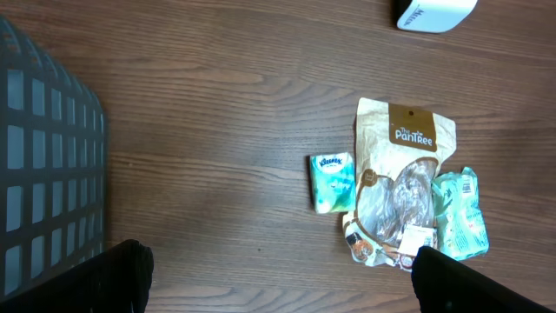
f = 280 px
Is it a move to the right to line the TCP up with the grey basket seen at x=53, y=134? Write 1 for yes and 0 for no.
0
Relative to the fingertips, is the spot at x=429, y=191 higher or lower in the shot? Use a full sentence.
In the shot, the spot at x=429, y=191 appears higher than the fingertips.
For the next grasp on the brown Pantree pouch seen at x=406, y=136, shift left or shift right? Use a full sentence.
For alignment with the brown Pantree pouch seen at x=406, y=136, the direction of travel is right.
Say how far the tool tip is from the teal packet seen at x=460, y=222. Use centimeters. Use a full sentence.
The separation between the fingertips and the teal packet seen at x=460, y=222 measures 39.6 centimeters.
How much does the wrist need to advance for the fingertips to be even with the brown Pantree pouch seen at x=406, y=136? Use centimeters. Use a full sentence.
For the fingertips to be even with the brown Pantree pouch seen at x=406, y=136, the arm must advance 28.5 centimeters.
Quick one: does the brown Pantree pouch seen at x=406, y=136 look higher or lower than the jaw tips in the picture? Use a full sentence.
In the picture, the brown Pantree pouch seen at x=406, y=136 appears higher than the jaw tips.
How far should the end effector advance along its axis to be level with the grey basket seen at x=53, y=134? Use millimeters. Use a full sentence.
Projected onto the approach axis, the distance from the fingertips to the grey basket seen at x=53, y=134 comes to 118 millimeters.
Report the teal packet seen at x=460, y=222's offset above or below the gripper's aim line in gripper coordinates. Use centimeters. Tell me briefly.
You'd move 18.2 centimeters down.
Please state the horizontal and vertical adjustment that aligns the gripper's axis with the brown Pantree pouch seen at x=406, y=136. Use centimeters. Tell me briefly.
Go 17.2 centimeters right and 7.0 centimeters down.
